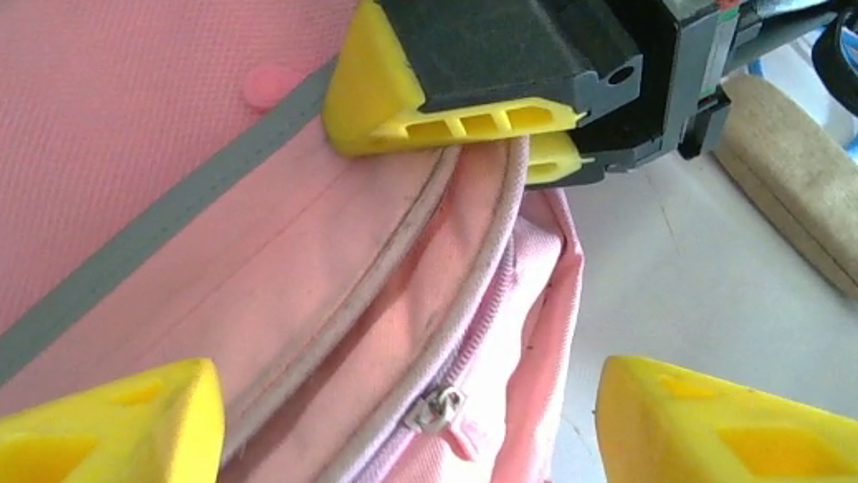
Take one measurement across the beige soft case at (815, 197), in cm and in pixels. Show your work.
Actual size ≈ 6.2 cm
Edge pixels: (778, 233), (854, 161)
Size in the image = √((854 - 778)² + (233 - 161)²) = 105 px
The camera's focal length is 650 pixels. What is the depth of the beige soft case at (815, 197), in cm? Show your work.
Distance from the camera = focal length · actual size / size in the image = 650 · 6.2 / 105 = 38.4 cm
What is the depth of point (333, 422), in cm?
13.3
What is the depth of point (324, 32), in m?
0.20
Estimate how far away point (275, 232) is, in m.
0.16
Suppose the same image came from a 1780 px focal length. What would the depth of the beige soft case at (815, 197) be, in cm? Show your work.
Distance from the camera = focal length · actual size / size in the image = 1780 · 6.2 / 105 = 105.1 cm
